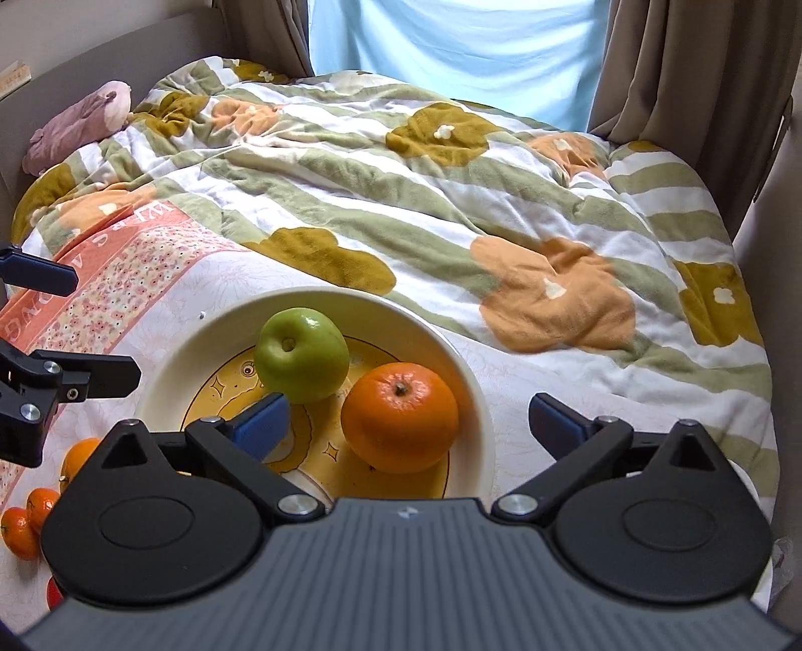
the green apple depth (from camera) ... 18 cm
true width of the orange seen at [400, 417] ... 6 cm
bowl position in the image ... [471, 391]
